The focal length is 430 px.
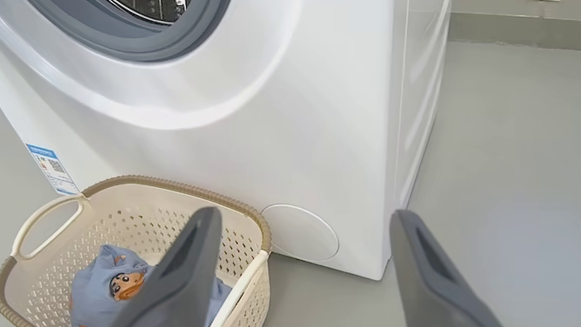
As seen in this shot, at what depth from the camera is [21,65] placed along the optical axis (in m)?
0.530

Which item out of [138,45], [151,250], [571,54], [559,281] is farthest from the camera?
[571,54]

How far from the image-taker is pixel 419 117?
56.0cm

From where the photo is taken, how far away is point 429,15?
1.491 ft

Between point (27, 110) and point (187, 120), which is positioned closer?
point (187, 120)

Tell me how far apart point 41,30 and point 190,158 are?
0.745 feet

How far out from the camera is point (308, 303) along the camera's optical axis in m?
0.536

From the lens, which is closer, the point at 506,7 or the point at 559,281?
the point at 559,281

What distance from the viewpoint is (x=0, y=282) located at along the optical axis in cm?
44.7

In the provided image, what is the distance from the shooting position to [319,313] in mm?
522

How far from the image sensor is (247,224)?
49.7 centimetres

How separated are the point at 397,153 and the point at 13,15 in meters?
0.465

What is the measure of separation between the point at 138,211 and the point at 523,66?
2.675 feet

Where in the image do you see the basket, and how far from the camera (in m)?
[36,290], 0.492 m

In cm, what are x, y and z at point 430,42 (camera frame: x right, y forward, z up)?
(16.7, 51.0, 14.4)

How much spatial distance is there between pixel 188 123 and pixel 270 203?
0.428 feet

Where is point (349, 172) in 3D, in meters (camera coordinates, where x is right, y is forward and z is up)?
(0.057, 0.423, -0.009)

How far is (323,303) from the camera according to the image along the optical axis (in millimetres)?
533
